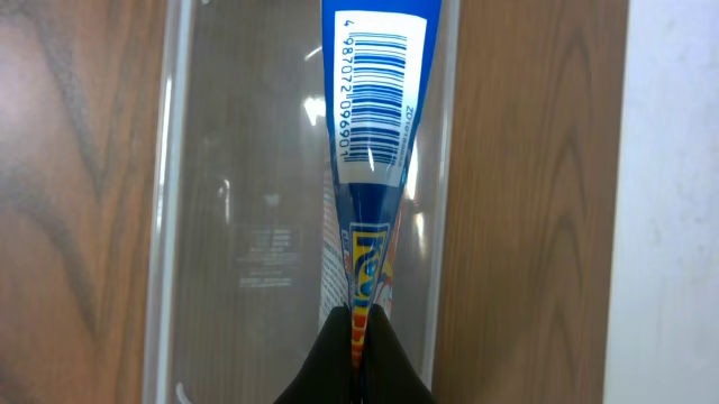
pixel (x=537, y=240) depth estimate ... 38.0 centimetres
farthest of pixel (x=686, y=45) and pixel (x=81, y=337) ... pixel (x=686, y=45)
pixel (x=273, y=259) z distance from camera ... 24.9 centimetres
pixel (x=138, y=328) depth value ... 21.3 centimetres
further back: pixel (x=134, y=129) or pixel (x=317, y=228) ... pixel (x=317, y=228)
